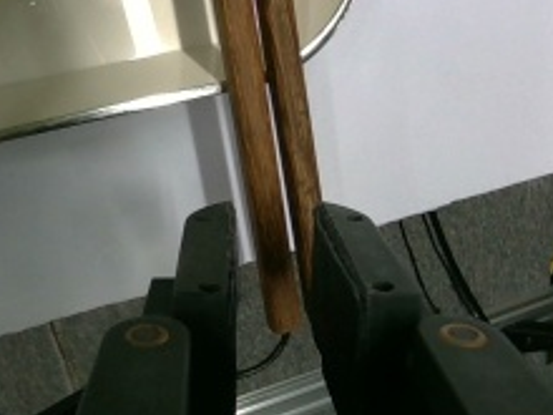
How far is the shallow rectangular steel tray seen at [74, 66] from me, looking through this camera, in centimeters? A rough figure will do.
11 centimeters
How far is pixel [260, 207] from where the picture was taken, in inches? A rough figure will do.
4 inches
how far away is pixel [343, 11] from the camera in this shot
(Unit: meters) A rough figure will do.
0.12 meters
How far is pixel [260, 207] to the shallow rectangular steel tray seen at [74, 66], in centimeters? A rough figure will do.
5 centimeters
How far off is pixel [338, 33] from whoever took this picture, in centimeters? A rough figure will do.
14 centimeters
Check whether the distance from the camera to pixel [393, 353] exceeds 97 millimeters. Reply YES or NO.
NO
